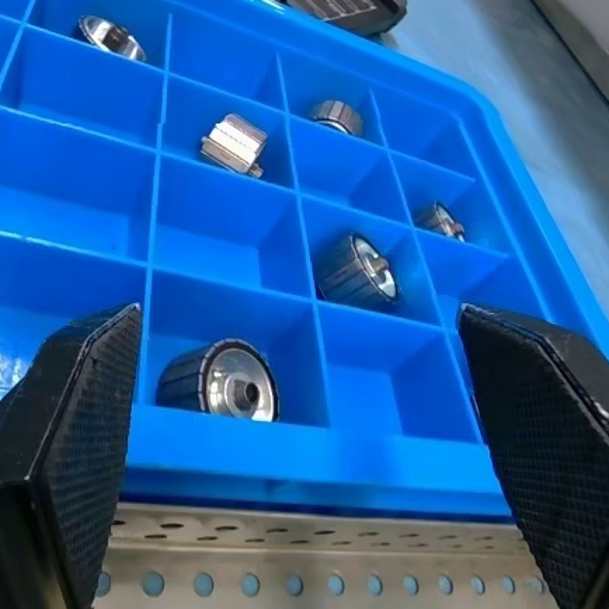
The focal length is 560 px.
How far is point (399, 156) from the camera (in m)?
0.26
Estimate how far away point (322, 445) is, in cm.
13.3
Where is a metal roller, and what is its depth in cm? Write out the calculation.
Position in the image: (222, 378)
Edge pixels: (166, 368), (275, 384)
Span in pixels = sqrt((275 - 166)^2 + (384 - 368)^2) = 110 px
True span ≈ 3.3 cm
Distance from the camera = focal length * true span / span in pixels = 560 * 3.3 / 110 = 16.8 cm
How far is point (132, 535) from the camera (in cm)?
15.0
